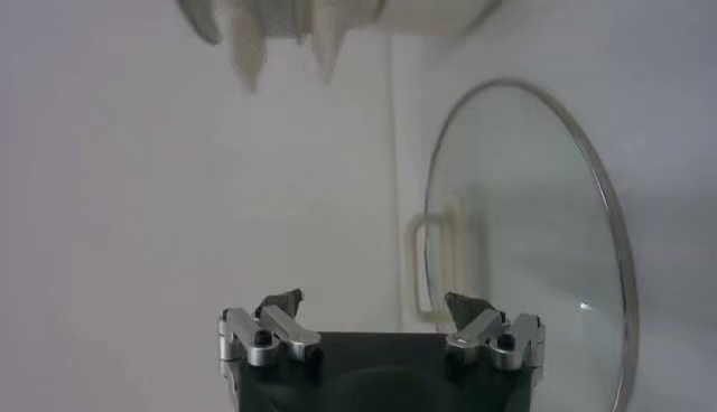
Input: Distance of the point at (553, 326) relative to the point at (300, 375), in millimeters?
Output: 160 millimeters
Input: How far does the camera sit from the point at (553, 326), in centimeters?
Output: 22 centimeters
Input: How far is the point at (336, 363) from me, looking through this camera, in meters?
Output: 0.14 meters
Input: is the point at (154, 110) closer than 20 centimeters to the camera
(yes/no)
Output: No
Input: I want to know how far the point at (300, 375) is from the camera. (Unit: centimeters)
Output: 14 centimeters
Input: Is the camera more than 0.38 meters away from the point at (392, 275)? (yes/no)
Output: Yes
